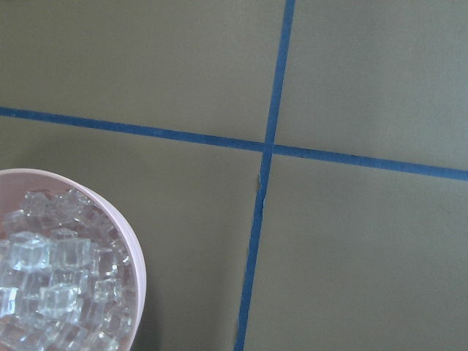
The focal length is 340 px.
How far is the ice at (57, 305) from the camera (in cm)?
30.1
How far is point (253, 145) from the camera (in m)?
0.361
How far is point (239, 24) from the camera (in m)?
0.369
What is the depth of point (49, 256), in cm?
30.8
